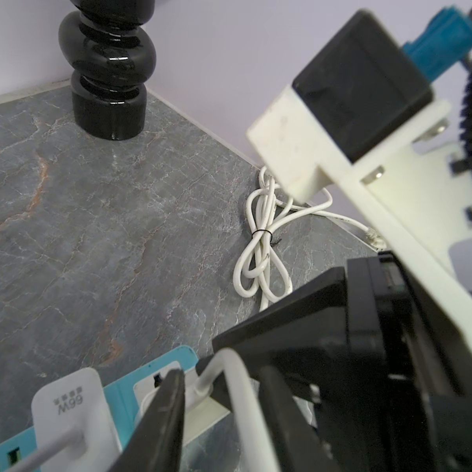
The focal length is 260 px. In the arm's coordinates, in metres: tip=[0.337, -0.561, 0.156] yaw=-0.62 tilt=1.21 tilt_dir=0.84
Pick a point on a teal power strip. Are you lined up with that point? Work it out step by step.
Teal power strip: at (2, 456)
Going straight down, the gripper lands at: (215, 382)
Gap right in the picture: about -0.086 m
Gap up in the picture: about -0.015 m
Picture right, in the arm's axes = (cos(yaw), sin(yaw)) = (cos(-0.62), sin(-0.62)) = (0.814, -0.581)
Picture up, in the arm's axes = (-sin(yaw), cos(yaw)) = (0.581, 0.814)
Move = gap right * picture right + gap up * picture up = -0.086 * (0.814, -0.581) + (-0.015) * (0.581, 0.814) = (-0.079, 0.038) m
New position = tip + move = (0.337, -0.561) + (-0.079, 0.038) = (0.258, -0.523) m
Length of the move = sqrt((-0.079)^2 + 0.038^2) = 0.088 m
Lined up (within 0.02 m)? 0.088 >= 0.02, so no
